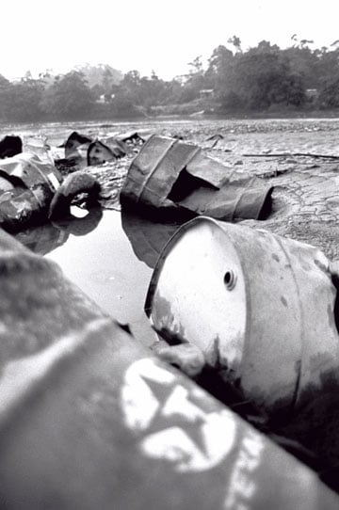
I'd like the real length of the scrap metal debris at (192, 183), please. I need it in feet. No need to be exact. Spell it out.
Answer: three feet
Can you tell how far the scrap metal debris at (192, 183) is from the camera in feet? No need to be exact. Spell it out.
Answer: thirteen feet
